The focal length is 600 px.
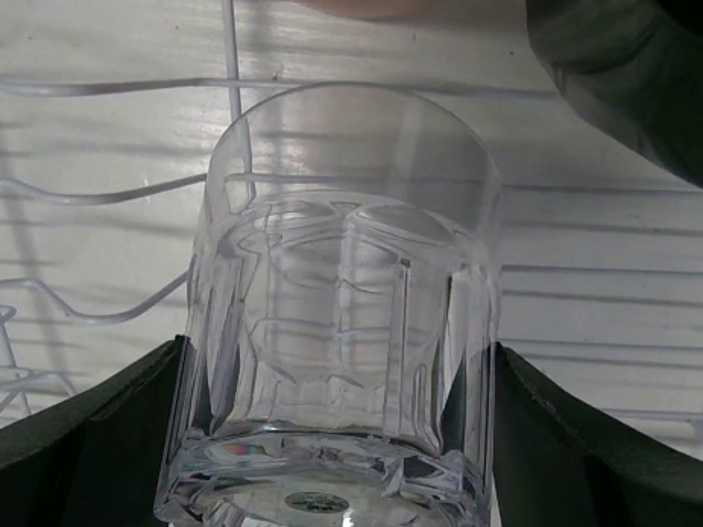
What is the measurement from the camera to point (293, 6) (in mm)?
204

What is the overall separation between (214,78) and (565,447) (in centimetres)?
18.1

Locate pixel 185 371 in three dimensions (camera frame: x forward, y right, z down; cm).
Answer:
(11.8, -3.3, 2.2)

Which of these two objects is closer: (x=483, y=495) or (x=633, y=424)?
(x=483, y=495)

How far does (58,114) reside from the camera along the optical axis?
0.758 feet

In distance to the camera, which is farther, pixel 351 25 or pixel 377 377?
pixel 351 25

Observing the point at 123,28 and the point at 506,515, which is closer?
the point at 506,515

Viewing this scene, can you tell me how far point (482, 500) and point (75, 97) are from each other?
0.670 ft

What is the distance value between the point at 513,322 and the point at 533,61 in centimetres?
10.4

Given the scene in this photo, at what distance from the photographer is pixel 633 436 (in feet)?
0.28

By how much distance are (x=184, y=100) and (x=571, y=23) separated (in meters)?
0.14

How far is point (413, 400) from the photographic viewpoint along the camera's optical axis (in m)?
0.11

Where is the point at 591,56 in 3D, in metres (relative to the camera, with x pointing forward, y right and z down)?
(0.127, 0.052, -0.044)

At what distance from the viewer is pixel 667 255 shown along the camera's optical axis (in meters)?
0.23

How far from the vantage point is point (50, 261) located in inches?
10.29

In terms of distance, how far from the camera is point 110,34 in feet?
0.71

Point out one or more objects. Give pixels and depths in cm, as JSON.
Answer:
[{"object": "tumbler", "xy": [345, 254], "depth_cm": 11.5}]

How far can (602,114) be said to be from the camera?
0.451 ft
